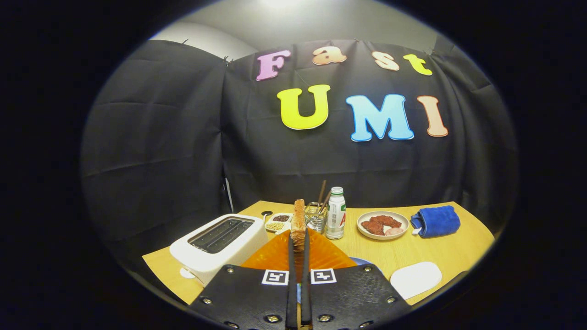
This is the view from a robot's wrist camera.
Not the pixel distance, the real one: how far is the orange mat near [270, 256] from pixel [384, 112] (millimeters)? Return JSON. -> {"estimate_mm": 839}
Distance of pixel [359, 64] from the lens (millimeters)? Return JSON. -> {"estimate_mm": 625}
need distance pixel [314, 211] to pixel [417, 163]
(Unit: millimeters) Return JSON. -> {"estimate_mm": 627}
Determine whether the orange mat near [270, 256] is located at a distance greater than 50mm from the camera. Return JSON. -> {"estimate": true}
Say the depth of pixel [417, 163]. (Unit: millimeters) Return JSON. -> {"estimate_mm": 606}
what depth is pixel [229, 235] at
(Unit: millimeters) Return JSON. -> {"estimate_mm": 240}
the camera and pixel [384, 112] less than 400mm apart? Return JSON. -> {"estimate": false}
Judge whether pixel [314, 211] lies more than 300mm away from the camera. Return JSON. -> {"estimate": true}
